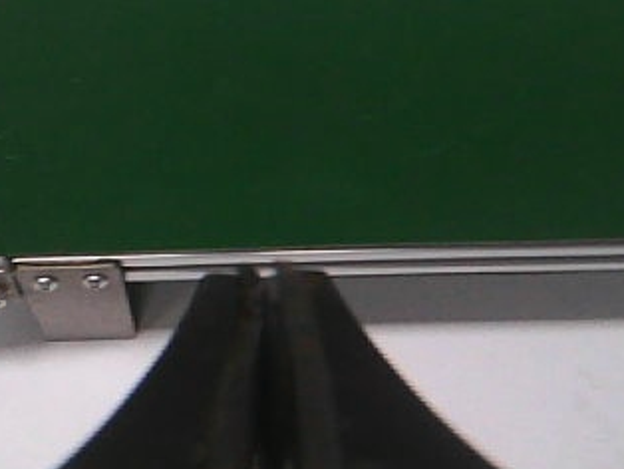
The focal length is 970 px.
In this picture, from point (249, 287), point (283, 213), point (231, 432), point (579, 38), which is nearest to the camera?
point (231, 432)

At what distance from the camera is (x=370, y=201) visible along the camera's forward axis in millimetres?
319

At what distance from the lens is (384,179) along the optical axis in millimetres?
323

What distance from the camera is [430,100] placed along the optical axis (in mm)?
338

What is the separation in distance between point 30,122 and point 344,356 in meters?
0.25

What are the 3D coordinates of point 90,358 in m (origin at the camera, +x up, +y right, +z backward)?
(-0.045, -0.081, -0.363)

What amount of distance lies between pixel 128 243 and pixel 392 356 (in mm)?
118

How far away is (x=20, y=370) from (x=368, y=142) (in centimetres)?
15.2

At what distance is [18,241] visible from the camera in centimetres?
30.5

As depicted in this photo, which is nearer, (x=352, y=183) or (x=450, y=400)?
(x=352, y=183)

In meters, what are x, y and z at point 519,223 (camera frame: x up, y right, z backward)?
(0.004, 0.067, -0.319)

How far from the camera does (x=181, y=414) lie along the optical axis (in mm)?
87

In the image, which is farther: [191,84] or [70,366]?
[70,366]

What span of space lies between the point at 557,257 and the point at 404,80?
0.08 metres

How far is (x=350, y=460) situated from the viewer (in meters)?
0.08

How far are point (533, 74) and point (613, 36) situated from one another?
36mm

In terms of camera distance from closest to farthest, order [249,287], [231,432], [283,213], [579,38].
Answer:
[231,432], [249,287], [283,213], [579,38]

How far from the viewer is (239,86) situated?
0.34 meters

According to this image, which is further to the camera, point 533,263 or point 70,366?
point 70,366

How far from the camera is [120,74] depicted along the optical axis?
0.33m

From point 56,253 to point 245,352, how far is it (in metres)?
0.22

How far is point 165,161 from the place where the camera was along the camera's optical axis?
321 millimetres

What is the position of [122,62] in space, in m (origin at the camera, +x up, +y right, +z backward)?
(0.060, -0.067, -0.336)
